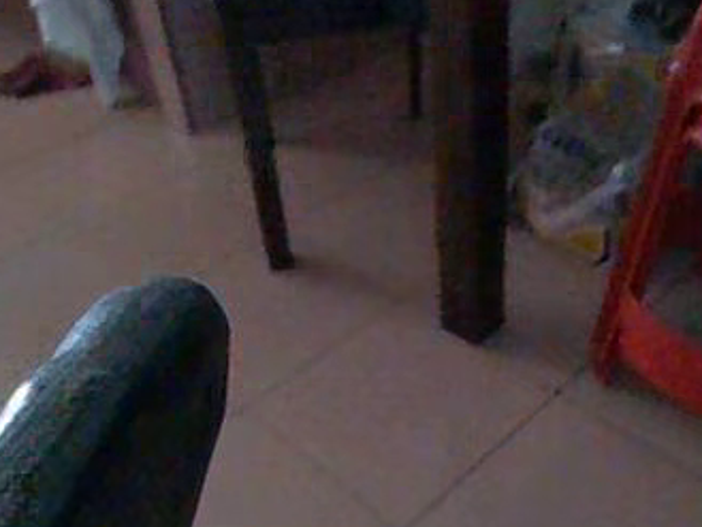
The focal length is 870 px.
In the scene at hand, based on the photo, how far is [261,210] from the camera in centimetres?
122.8

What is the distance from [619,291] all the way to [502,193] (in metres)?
0.181

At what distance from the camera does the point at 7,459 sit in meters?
0.068

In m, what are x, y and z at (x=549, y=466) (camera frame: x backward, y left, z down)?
(-0.960, -0.227, 0.232)

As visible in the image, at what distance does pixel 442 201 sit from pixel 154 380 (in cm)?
96.3

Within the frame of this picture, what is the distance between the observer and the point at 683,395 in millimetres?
908

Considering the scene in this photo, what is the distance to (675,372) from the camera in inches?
35.63

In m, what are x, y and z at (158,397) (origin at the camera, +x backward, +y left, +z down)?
(-0.081, 0.017, 0.012)

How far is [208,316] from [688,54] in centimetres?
83.2

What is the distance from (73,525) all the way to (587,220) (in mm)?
1187

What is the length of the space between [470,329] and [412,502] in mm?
262

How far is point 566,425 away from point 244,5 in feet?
2.072

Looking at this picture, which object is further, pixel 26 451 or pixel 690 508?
pixel 690 508

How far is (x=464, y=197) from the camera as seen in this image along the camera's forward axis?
0.995m

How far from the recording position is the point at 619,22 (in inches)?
44.03

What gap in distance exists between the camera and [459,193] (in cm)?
99.7

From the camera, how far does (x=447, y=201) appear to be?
102.4 cm

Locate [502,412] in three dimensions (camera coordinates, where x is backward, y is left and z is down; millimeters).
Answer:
(-1028, -184, 181)

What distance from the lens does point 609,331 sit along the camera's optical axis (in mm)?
1007

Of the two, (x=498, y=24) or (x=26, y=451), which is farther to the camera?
(x=498, y=24)
